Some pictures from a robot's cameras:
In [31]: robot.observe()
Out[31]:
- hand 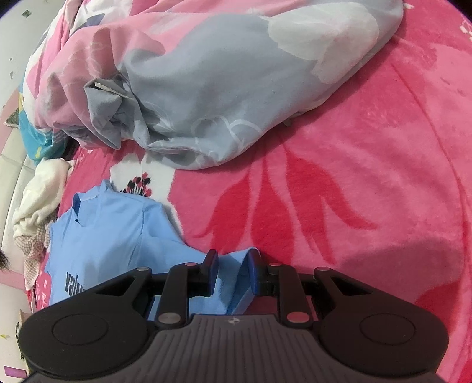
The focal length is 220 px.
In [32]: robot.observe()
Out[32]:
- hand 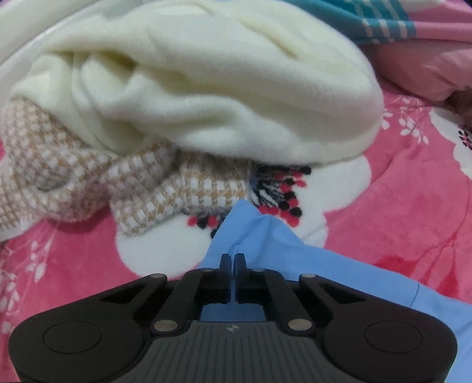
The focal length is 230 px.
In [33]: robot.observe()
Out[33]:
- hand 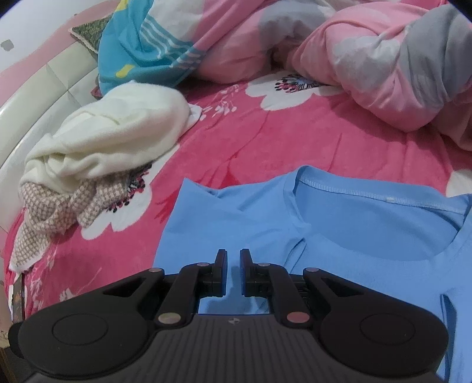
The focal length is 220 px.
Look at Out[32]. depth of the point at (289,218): 0.181 meters
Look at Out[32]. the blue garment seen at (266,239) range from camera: 0.156 meters
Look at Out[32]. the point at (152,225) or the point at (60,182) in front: The point at (60,182)
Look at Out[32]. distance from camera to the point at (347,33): 0.241 meters
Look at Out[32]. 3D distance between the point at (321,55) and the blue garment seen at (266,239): 0.140 meters
